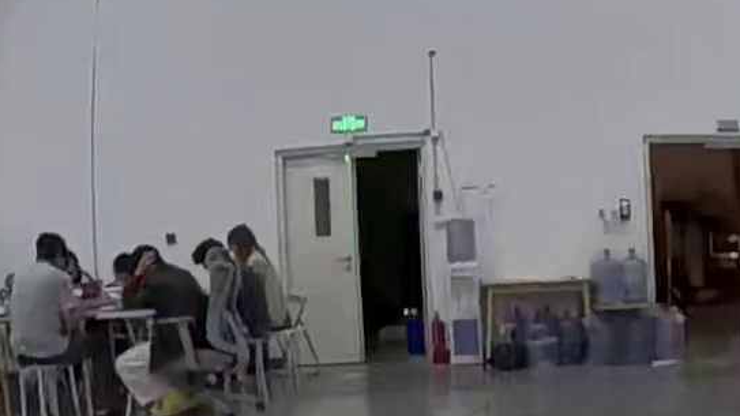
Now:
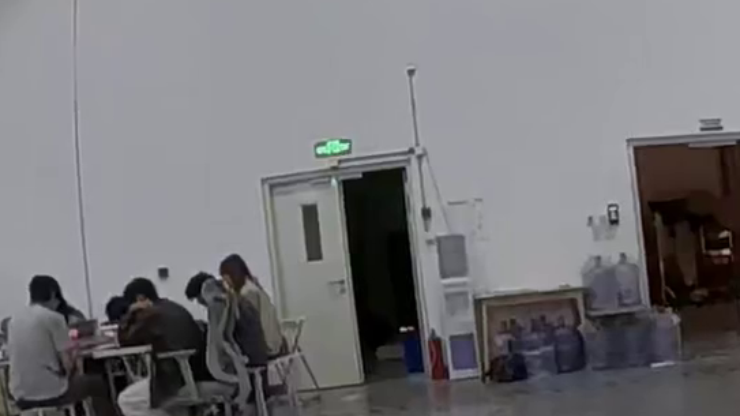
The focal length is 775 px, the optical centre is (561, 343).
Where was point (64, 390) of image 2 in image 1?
[65, 350]
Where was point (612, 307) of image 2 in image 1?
[618, 302]
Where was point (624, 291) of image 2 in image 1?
[631, 287]
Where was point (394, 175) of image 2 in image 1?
[409, 155]
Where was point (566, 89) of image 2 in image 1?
[585, 80]
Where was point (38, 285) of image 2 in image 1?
[45, 243]
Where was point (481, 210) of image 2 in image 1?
[493, 196]
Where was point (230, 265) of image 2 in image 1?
[238, 234]
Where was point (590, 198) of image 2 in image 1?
[602, 192]
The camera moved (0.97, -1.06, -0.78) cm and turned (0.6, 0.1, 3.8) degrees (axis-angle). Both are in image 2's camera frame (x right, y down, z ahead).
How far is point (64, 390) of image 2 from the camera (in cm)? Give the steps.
Same point in image 1: (65, 350)
Lens distortion: too large to triangulate
Depth ≈ 424.4 cm
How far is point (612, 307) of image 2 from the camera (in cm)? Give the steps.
Same point in image 1: (618, 302)
Lens distortion: small
With the camera's turn undone = (618, 302) rotated by (-0.6, -0.1, -3.8) degrees = (614, 306)
Parallax in x = 614 - 612 = 2 px, too small to triangulate
Depth ≈ 692.8 cm
